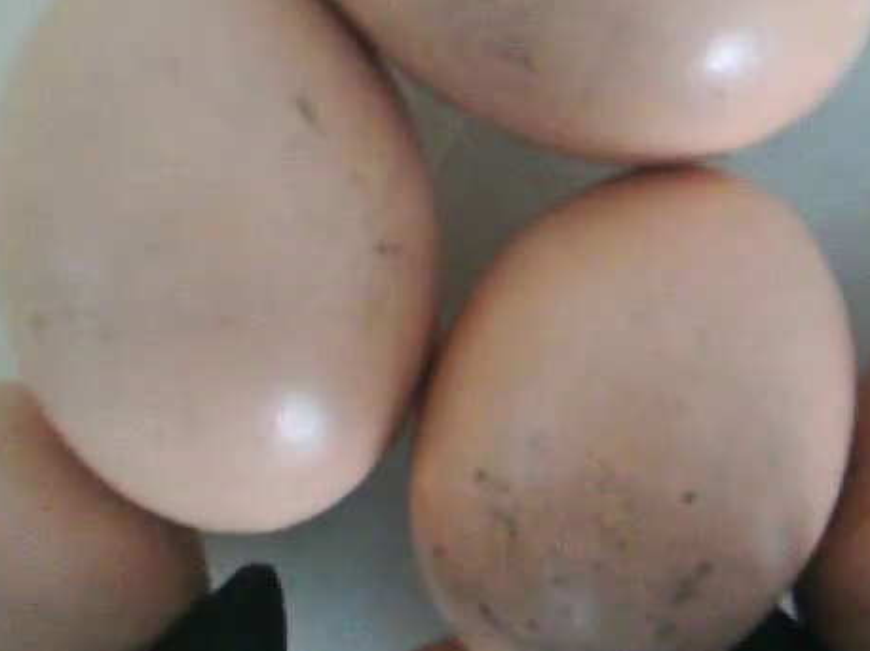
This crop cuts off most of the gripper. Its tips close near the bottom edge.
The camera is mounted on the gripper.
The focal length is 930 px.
From the fingertips, the distance to the shadowed brown egg located at (x=31, y=581) comes to 5.4 centimetres.
